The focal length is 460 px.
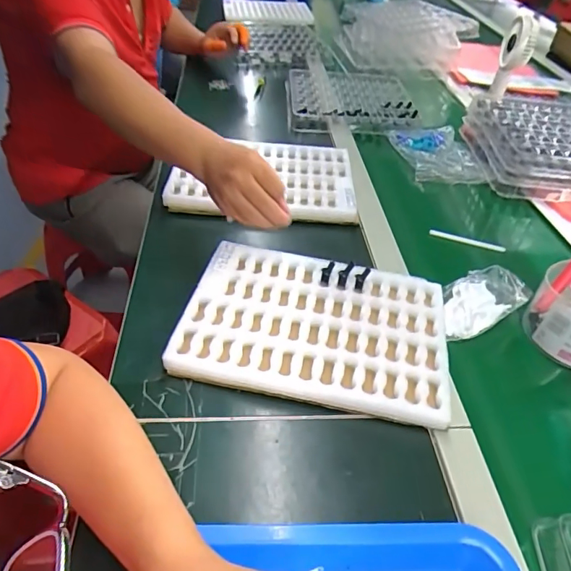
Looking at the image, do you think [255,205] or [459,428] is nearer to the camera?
[459,428]

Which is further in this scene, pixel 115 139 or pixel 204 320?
pixel 115 139

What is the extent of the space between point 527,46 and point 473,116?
155 millimetres

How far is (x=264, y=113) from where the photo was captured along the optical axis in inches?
39.47

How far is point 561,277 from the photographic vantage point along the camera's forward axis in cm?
51.2

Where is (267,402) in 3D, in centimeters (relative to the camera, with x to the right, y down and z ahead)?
(-1.8, 11.2, 44.3)

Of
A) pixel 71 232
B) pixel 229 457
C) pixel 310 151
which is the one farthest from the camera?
pixel 71 232

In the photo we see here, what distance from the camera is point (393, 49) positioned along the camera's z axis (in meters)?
1.069

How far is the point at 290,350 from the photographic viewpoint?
1.508ft

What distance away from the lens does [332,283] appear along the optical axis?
0.538 metres

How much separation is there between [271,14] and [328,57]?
36.3cm

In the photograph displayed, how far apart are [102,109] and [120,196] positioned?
43.5 cm

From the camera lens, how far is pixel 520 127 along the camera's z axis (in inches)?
30.95

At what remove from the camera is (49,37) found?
0.609 meters

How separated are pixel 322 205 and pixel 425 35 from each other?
665 mm

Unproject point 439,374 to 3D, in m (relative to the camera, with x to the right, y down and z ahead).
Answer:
(0.151, 0.087, 0.450)

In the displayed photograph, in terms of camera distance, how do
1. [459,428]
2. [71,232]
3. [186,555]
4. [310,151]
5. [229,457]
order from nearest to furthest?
[186,555]
[229,457]
[459,428]
[310,151]
[71,232]

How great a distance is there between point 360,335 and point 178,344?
0.612ft

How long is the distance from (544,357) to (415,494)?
257 mm

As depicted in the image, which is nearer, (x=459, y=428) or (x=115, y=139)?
(x=459, y=428)

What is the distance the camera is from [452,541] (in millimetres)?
335

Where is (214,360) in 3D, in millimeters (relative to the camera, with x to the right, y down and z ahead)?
(-68, 72, 440)

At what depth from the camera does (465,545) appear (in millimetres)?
333
